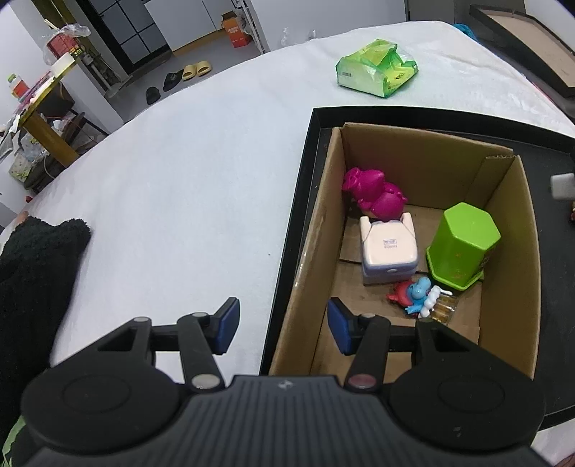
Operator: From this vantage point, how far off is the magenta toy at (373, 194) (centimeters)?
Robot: 20 centimeters.
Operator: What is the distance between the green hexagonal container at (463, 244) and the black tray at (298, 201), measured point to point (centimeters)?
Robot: 16 centimeters.
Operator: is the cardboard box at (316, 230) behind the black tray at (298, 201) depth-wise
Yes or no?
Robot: No.
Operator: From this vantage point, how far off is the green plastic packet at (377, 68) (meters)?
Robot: 0.32 meters.
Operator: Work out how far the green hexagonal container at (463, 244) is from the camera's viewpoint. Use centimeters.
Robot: 16 centimeters.
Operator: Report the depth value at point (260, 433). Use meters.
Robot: 0.04 meters.
